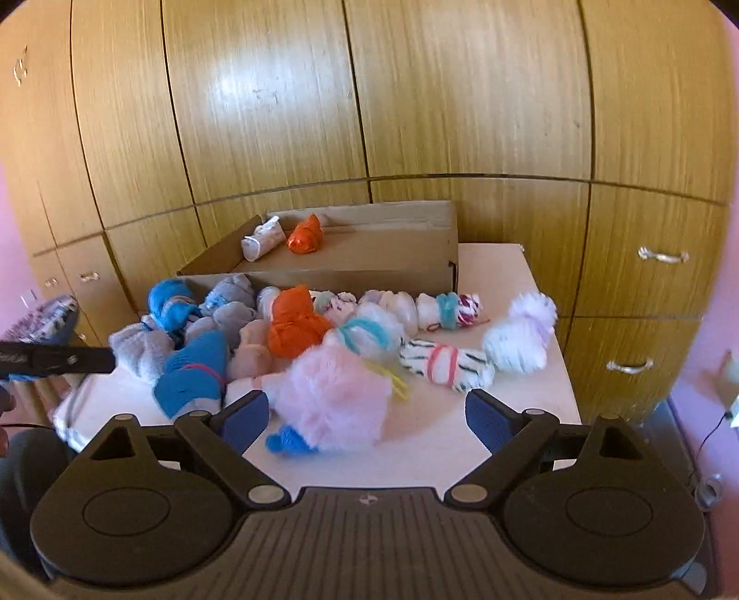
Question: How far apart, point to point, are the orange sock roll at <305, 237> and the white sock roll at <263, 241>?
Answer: approx. 2.6 inches

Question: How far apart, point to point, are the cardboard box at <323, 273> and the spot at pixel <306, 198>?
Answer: approx. 10.1 inches

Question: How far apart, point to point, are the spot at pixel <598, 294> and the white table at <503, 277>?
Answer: approx. 11.0 inches

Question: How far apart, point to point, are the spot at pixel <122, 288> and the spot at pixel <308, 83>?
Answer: approx. 26.3 inches

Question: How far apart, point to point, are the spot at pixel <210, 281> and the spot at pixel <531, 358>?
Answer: approx. 12.4 inches

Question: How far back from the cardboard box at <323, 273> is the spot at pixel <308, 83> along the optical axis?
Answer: approx. 4.4 inches

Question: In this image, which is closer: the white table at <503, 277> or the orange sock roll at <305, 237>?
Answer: the white table

